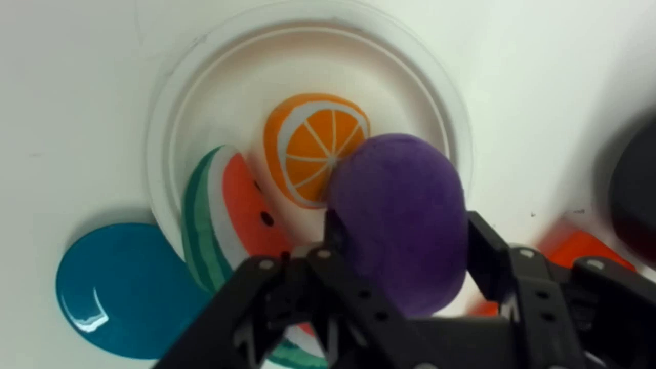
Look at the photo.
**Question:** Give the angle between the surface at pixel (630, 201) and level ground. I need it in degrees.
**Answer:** 81 deg

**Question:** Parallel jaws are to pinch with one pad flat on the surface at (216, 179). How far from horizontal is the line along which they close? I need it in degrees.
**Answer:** 30 deg

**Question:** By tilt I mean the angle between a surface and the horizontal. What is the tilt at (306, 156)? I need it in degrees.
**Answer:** 14 deg

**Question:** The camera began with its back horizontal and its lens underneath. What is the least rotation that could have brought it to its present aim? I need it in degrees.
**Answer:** 18 deg

